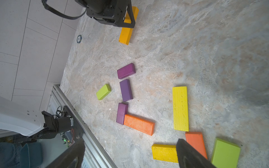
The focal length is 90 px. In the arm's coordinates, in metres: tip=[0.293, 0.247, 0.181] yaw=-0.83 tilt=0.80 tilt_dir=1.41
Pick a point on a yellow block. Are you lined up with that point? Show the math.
Yellow block: pixel (180, 108)
Spot straight below the gripper: (167, 119)
Offset right in the picture ≈ 0.034 m
Offset up in the picture ≈ 0.027 m
Picture right, in the arm's axes = (cos(yaw), sin(yaw)) = (cos(-0.83), sin(-0.83)) = (0.675, -0.738)
Picture up, in the arm's axes = (-sin(yaw), cos(yaw)) = (0.738, 0.675)
Move = offset right × picture right + offset up × picture up = 0.034 × (0.675, -0.738) + 0.027 × (0.738, 0.675) = (0.043, -0.007) m
New position = tip + move = (0.293, 0.247) + (0.043, -0.007) = (0.336, 0.240) m
Length of the move = √(0.043² + (-0.007)²) = 0.044 m
Lined up (within 0.02 m)? 0.044 ≥ 0.02, so no
